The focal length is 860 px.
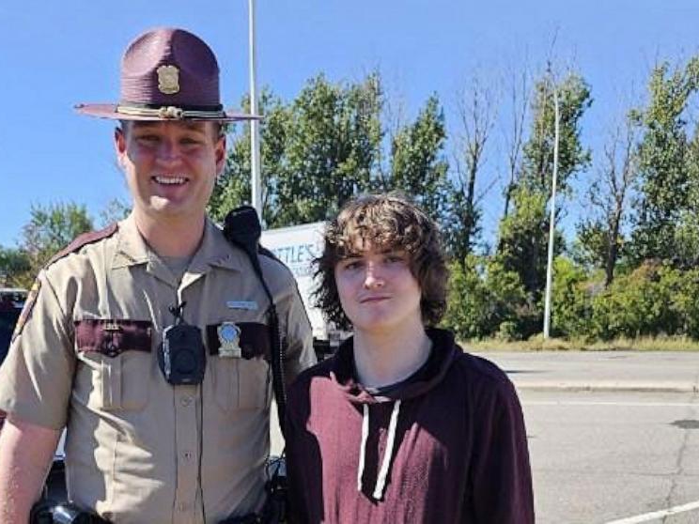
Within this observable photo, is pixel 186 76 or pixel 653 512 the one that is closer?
pixel 186 76

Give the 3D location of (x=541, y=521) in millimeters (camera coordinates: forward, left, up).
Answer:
(5980, -1311, -1776)

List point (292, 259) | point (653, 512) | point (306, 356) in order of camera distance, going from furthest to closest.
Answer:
1. point (292, 259)
2. point (653, 512)
3. point (306, 356)

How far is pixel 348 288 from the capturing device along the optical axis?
210 centimetres

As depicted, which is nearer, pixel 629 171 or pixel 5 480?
pixel 5 480

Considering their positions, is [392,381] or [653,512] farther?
[653,512]

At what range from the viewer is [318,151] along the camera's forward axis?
3638 centimetres

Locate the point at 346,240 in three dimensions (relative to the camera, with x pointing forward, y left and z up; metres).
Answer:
(2.09, 0.01, 0.05)

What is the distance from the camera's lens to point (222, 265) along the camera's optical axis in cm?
219

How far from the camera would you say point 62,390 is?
2038 millimetres

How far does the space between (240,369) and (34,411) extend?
0.50m

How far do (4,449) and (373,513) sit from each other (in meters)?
0.87

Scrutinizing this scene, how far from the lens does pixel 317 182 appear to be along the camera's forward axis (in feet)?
118

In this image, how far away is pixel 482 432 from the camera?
6.29ft

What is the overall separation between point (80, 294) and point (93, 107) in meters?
0.49

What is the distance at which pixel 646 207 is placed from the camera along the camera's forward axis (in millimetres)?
34822

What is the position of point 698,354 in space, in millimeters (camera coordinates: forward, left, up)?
(22658, -8951, -2376)

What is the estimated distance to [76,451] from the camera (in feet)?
6.82

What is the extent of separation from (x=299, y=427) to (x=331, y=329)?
2.59ft

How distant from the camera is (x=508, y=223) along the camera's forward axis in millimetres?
34718

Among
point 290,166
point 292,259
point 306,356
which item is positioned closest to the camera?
point 306,356

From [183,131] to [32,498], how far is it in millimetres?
945

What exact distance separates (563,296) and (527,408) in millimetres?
20013
